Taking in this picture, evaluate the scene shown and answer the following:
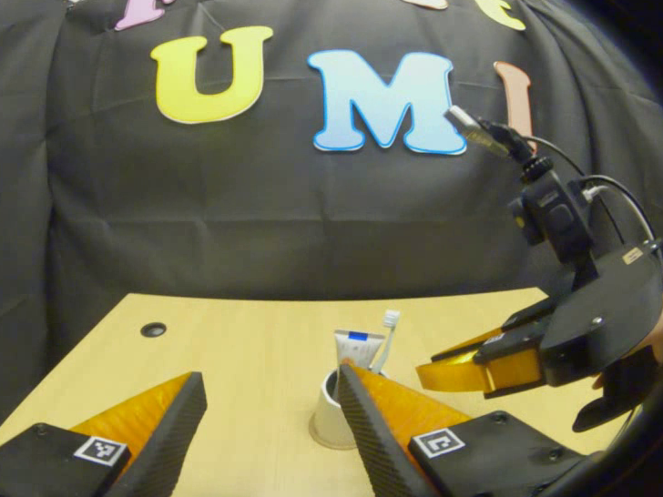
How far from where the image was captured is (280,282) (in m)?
0.728

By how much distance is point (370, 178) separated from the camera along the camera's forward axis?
2.204 feet

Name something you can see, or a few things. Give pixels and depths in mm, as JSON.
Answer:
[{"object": "cup", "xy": [327, 414], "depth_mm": 277}]

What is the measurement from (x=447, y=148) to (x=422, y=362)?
21.88 inches

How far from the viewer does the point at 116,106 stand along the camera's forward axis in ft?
1.557

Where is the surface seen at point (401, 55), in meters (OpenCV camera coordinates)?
(0.220, -0.558, 0.576)

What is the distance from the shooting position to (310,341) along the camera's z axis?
524 mm

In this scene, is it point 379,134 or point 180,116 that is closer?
point 180,116

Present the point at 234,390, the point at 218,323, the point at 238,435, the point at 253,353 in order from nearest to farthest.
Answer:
the point at 238,435, the point at 234,390, the point at 253,353, the point at 218,323

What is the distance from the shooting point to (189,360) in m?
0.427

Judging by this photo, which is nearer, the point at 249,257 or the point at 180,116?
the point at 180,116

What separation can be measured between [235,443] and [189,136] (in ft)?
2.233

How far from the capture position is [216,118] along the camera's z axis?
554mm

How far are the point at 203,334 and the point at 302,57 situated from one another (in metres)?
0.740

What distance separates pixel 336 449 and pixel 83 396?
397 mm

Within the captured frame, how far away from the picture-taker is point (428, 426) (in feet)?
0.284

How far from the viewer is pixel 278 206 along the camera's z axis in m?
0.659

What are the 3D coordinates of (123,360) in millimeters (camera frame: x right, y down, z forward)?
(-359, 238, 381)
